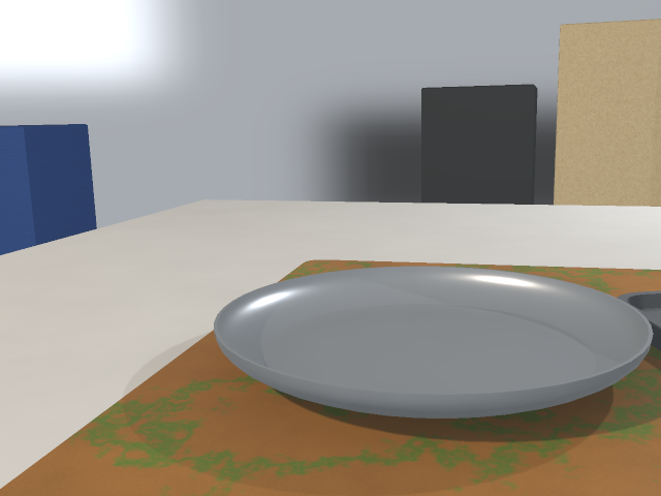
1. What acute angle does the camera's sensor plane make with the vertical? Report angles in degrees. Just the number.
11
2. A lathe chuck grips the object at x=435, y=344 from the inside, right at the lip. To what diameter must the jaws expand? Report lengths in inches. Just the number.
7.1
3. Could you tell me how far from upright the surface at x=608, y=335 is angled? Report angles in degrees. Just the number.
60
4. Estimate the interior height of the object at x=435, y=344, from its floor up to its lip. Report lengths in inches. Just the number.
0.7
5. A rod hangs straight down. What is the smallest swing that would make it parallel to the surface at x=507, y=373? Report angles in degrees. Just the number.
90
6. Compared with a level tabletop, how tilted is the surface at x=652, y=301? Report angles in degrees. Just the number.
90
